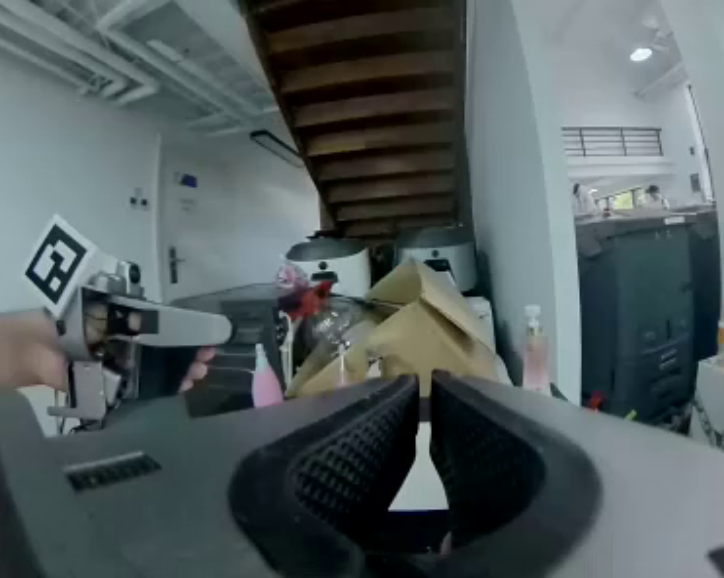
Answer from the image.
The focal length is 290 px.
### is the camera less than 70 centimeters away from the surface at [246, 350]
Nope

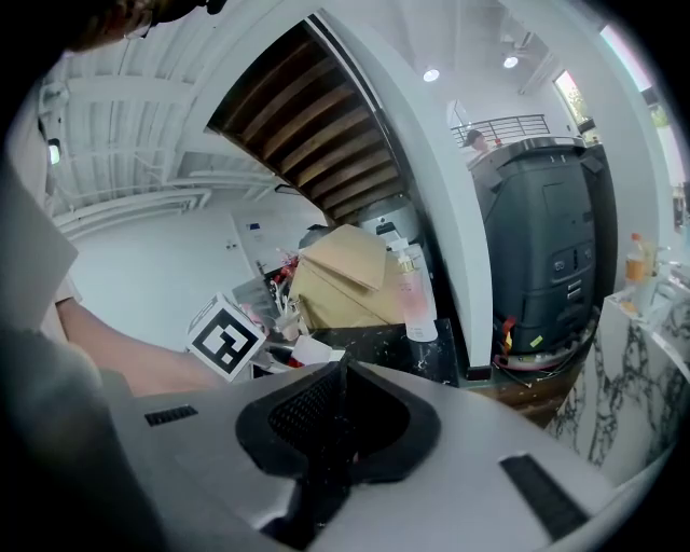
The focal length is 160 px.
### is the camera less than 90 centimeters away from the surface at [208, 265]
Nope

